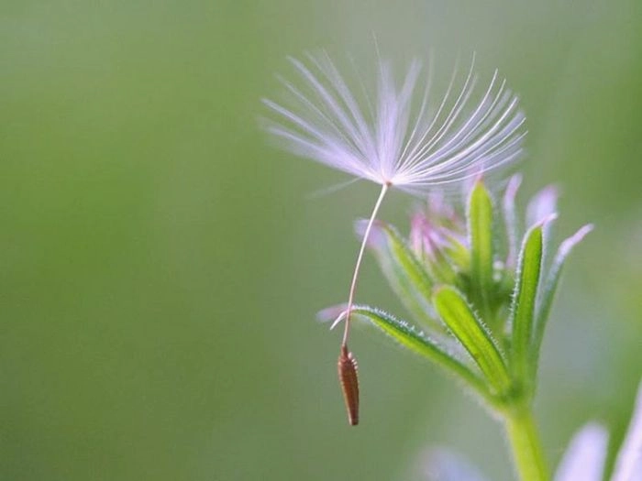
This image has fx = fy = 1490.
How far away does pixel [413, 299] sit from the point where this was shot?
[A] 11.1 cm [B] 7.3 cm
[B]
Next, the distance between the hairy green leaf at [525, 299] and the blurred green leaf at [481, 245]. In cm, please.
0.5 cm
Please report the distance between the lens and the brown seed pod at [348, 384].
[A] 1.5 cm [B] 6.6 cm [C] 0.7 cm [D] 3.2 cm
[B]
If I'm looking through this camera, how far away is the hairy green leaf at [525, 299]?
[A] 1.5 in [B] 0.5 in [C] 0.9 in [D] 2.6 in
[D]
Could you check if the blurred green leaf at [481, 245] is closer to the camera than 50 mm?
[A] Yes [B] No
[B]
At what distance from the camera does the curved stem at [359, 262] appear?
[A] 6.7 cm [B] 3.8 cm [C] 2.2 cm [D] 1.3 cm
[A]
